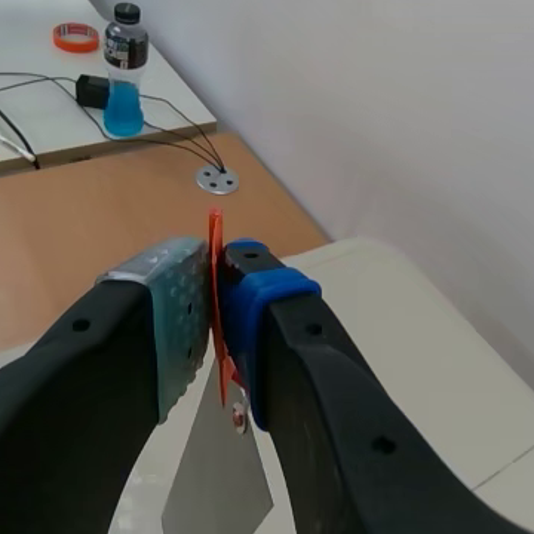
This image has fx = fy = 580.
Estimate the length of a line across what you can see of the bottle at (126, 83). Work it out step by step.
Actual span ~ 22.8 cm
Edge pixels: (126, 3), (126, 137)
Span in pixels = 137 - 3 = 134 px
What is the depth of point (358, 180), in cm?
85.1
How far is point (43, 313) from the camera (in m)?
0.746
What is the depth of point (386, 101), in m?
0.759
